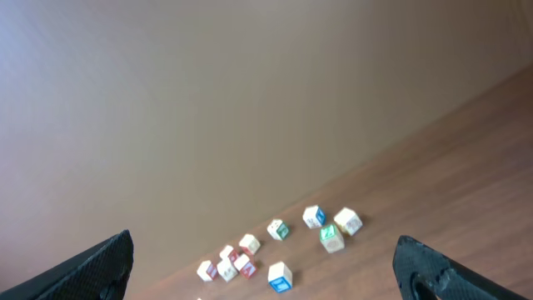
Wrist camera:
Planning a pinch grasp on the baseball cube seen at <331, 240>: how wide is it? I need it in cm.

Approx. 3.5 cm

